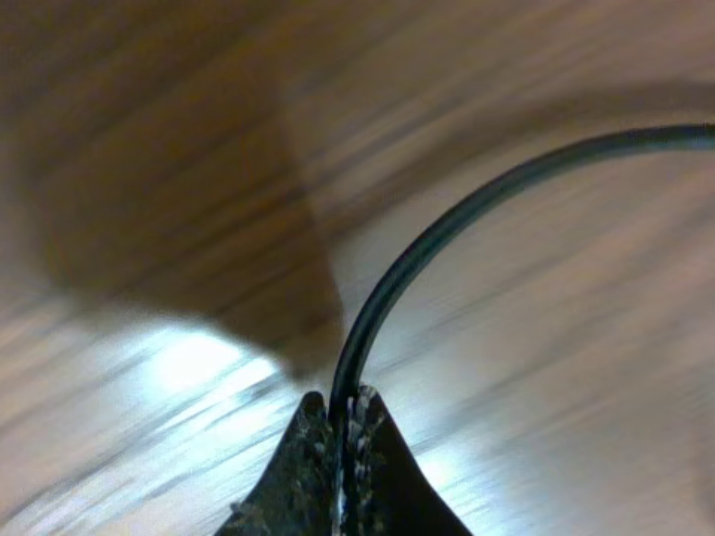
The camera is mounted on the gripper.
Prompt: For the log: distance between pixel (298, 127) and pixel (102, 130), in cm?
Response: 3 centimeters

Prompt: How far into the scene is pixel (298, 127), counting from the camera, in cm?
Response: 8 centimeters

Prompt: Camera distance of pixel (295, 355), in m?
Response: 0.10 meters

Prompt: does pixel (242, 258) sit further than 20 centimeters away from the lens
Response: No

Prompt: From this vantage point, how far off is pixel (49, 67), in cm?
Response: 7 centimeters

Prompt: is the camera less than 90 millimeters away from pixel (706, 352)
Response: No

